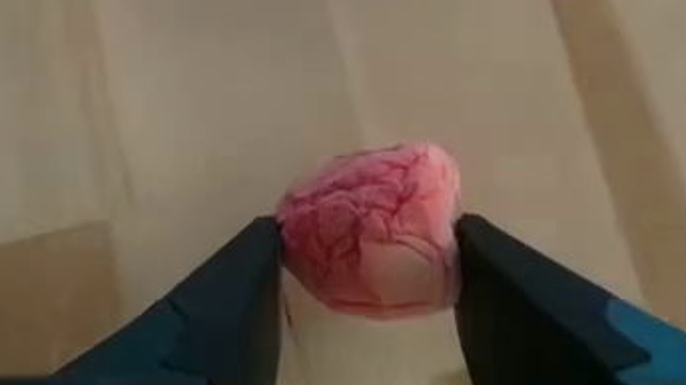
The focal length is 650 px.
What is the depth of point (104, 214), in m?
0.128
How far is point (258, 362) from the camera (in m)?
0.081
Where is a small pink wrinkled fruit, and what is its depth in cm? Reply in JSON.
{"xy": [369, 230], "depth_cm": 10.0}
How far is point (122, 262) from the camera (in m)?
0.127
